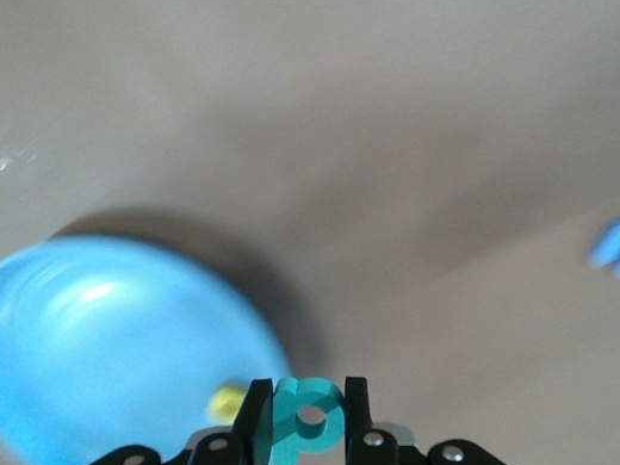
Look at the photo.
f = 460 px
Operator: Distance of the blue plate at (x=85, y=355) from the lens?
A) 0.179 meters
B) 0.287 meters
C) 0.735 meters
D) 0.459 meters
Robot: B
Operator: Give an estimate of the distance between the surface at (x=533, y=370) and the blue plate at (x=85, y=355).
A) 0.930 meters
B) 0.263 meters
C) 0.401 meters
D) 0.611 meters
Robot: B
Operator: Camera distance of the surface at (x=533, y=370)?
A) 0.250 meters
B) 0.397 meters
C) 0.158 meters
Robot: A
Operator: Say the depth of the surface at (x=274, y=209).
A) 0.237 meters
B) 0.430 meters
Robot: A
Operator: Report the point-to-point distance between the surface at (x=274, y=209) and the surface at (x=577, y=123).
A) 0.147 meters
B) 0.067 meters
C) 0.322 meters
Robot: A
